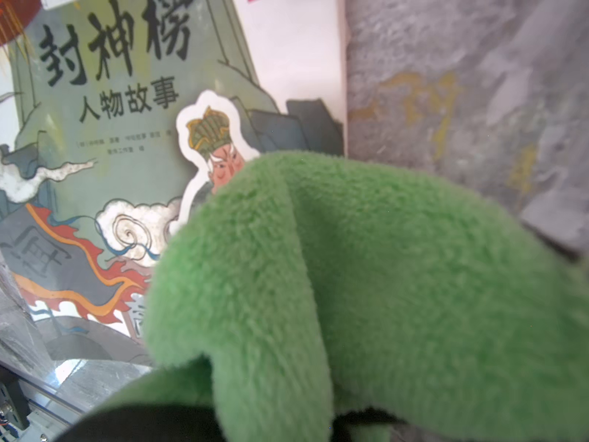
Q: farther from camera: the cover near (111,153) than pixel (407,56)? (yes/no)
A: Yes.
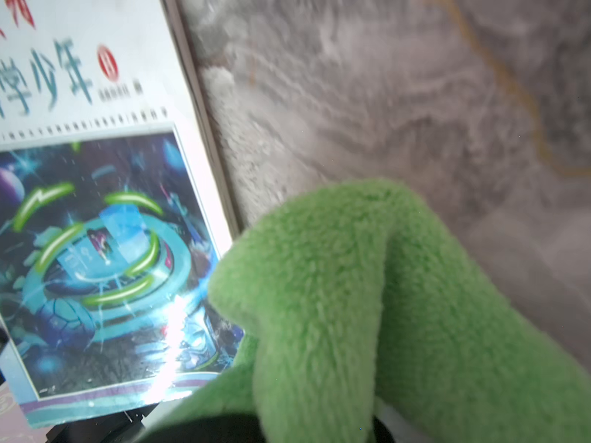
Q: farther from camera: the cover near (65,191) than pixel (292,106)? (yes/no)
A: Yes.
